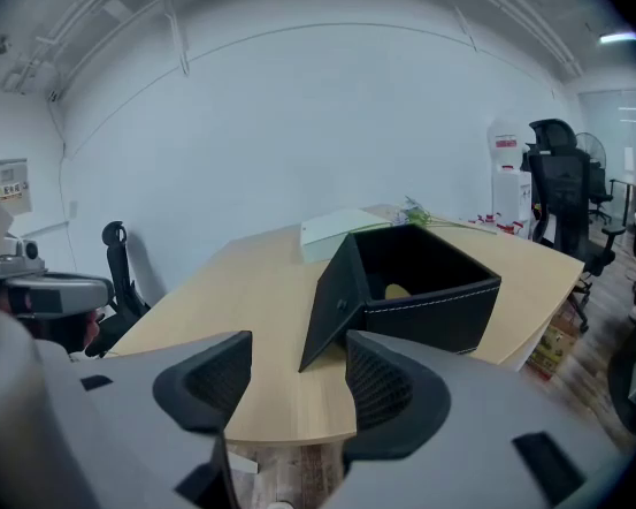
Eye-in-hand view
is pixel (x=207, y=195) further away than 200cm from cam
no
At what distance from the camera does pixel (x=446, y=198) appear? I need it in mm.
I'd say 1155mm.
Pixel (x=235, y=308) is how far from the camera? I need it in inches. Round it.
Somewhere near 13in.
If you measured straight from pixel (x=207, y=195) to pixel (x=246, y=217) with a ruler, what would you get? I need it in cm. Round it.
Estimated: 31cm.
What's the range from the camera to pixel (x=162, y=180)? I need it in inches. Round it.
Maybe 35in.
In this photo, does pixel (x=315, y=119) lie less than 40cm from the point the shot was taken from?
no
